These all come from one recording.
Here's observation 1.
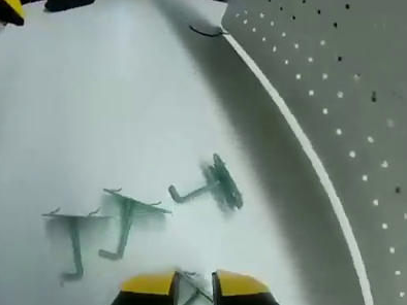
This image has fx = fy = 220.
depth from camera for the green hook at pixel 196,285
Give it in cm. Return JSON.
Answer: {"answer_cm": 12.1}
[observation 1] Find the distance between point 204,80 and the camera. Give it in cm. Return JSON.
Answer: {"answer_cm": 24.0}
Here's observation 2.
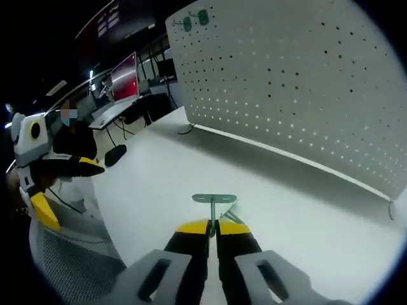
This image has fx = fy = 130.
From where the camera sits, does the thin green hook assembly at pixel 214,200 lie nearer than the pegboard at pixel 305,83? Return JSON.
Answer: {"answer": true}
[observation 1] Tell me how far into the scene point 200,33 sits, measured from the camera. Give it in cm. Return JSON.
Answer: {"answer_cm": 31.3}
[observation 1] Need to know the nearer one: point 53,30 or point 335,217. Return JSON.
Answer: {"answer": "point 335,217"}
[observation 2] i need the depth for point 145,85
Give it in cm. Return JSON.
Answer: {"answer_cm": 322.5}
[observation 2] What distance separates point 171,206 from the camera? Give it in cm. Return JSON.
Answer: {"answer_cm": 22.6}
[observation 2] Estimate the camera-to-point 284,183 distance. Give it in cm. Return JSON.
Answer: {"answer_cm": 22.2}
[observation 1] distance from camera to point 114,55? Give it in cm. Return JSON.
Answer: {"answer_cm": 22.3}
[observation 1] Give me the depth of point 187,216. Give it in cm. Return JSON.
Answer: {"answer_cm": 14.6}
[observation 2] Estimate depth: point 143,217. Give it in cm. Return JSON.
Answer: {"answer_cm": 21.1}
